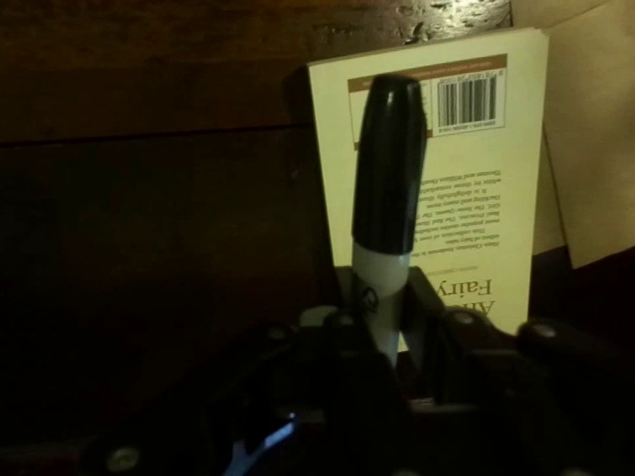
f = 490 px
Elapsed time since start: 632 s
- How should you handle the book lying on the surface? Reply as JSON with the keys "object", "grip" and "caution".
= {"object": "book", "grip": "hold it firmly by the spine or across both covers", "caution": "keep it closed and avoid bending the cover or pages"}
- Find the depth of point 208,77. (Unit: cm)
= 28
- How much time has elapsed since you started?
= 632 seconds have elapsed since the start.
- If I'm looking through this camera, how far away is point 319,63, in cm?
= 26
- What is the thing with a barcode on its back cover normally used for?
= It is a book, which is normally used for reading.
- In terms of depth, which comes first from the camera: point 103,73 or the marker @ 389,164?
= marker @ 389,164
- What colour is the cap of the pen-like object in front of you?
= The cap is black.
